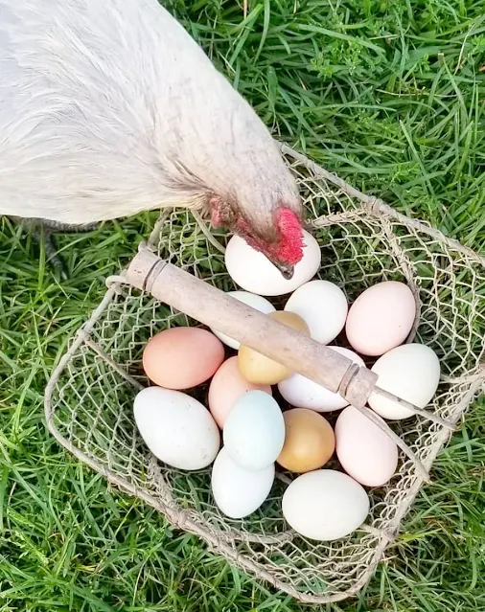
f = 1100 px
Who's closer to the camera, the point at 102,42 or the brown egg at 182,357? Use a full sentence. Between the point at 102,42 and the brown egg at 182,357, the one that comes first in depth is the point at 102,42.
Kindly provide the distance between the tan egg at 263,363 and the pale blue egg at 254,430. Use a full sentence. The 3D distance between the tan egg at 263,363 and the pale blue egg at 254,430 comes to 4.7 cm.
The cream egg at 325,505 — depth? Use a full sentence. The camera depth at the cream egg at 325,505 is 70.4 cm.
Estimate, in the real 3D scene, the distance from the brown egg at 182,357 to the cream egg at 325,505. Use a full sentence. The cream egg at 325,505 lies at a distance from the brown egg at 182,357 of about 13.5 cm.
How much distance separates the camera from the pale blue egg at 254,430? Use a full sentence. Relative to the camera, the pale blue egg at 254,430 sits at a depth of 68.4 cm.
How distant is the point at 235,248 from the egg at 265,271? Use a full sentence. Between the egg at 265,271 and the point at 235,248, the distance is 2.8 cm.
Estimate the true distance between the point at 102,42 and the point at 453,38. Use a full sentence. The distance of the point at 102,42 from the point at 453,38 is about 29.3 cm.
